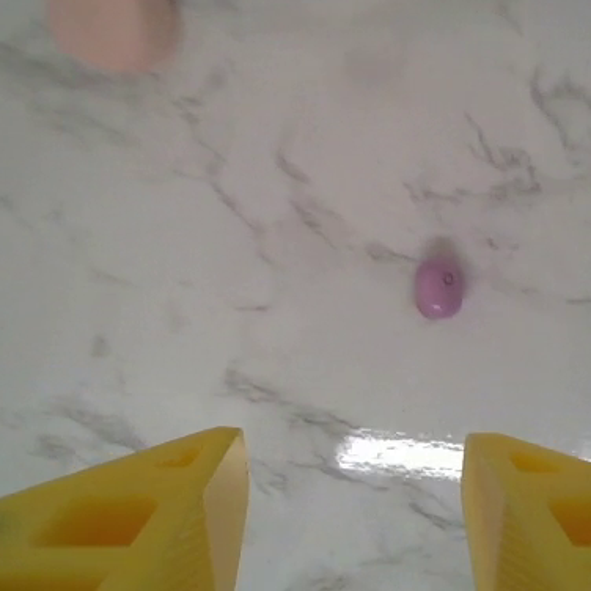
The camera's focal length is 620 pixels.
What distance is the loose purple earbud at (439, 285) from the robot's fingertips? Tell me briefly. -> Roughly 0.125 m.
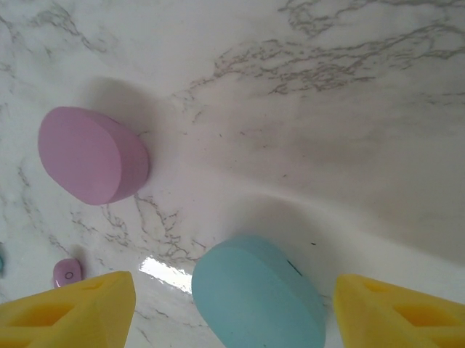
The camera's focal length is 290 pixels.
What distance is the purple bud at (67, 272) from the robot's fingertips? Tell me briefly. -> Roughly 0.129 m.
